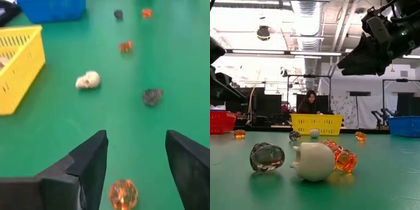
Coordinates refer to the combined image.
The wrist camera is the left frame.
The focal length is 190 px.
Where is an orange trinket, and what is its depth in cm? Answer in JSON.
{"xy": [122, 193], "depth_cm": 16.4}
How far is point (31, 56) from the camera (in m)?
0.281
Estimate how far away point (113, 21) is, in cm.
44.4
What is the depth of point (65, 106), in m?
0.255
